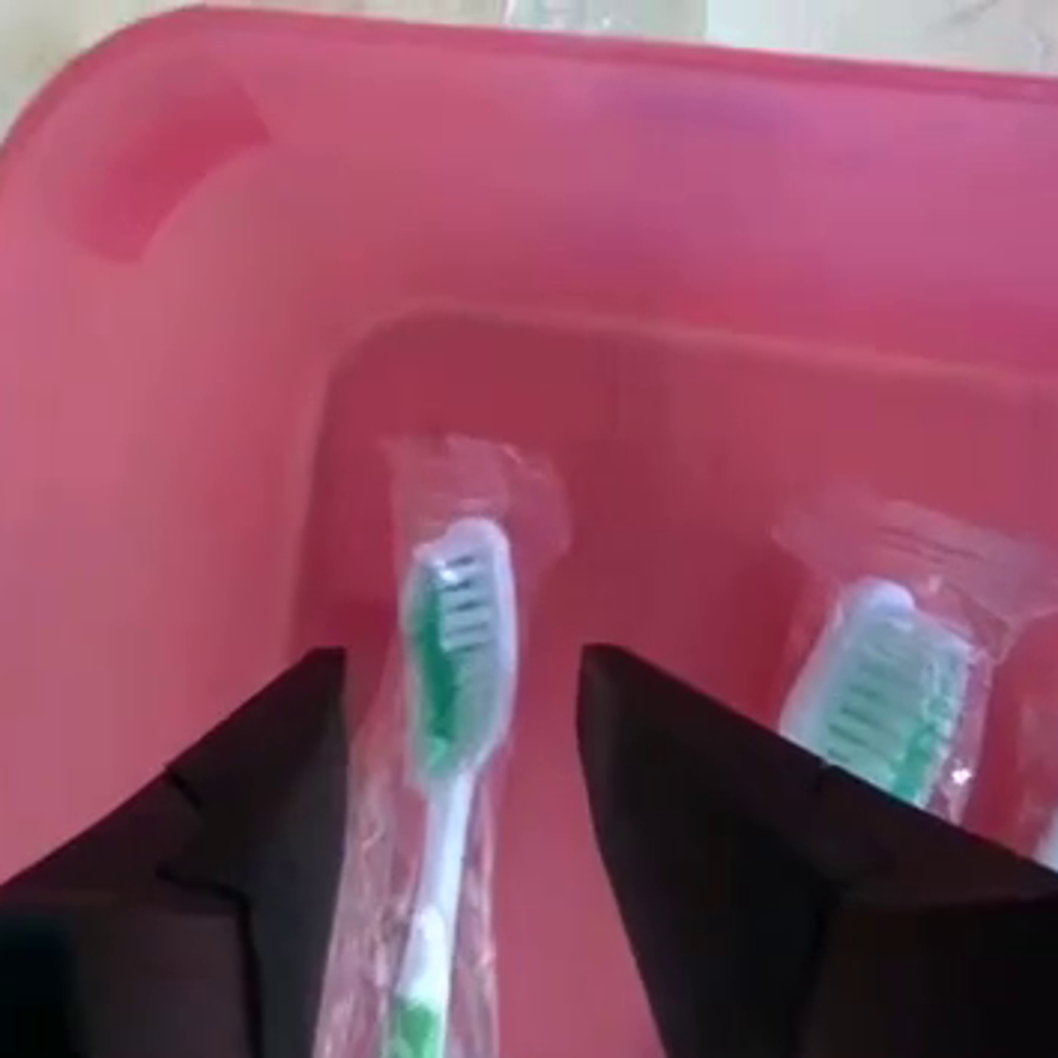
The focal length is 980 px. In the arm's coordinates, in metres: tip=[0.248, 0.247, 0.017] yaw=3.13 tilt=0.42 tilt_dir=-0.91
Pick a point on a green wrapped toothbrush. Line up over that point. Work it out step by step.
Green wrapped toothbrush: at (458, 569)
Going straight down, the gripper lands at: (497, 681)
Error right in the picture ~ -0.004 m
Error up in the picture ~ 0.014 m
Picture right, in the arm's axes = (cos(yaw), sin(yaw)) = (cos(3.13), sin(3.13)) = (-1.000, 0.012)
Picture up, in the arm's axes = (-sin(yaw), cos(yaw)) = (-0.012, -1.000)
Move = error right * picture right + error up * picture up = -0.004 * (-1.000, 0.012) + 0.014 * (-0.012, -1.000) = (0.004, -0.014) m
New position = tip + move = (0.248, 0.247) + (0.004, -0.014) = (0.252, 0.233) m
Length of the move = sqrt(0.004**2 + (-0.014)**2) = 0.015 m
Lined up already (within 0.02 m)? 0.015 < 0.02, so yes
